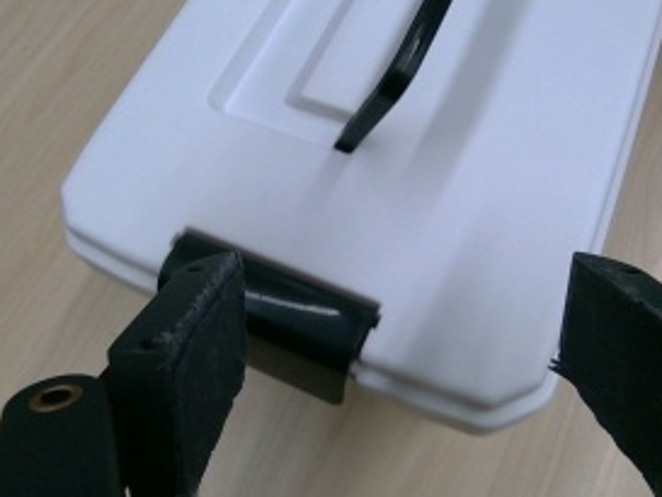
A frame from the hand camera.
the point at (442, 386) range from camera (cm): 14.8
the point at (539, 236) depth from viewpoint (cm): 16.2
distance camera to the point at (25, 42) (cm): 42.9
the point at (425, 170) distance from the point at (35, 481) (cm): 14.4
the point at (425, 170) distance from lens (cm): 17.5
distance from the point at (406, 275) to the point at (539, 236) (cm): 4.4
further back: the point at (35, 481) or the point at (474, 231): point at (474, 231)
